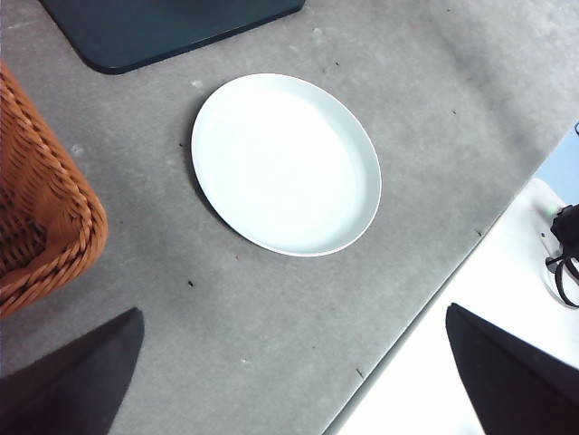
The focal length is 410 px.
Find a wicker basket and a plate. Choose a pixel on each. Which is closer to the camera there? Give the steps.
Wicker basket: at (52, 217), depth ≈ 26.7 cm
Plate: at (286, 165), depth ≈ 39.3 cm
Compare the depths: 26.7 < 39.3
Closer: wicker basket
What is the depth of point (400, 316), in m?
0.39
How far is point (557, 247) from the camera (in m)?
0.51
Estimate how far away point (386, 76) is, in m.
0.50
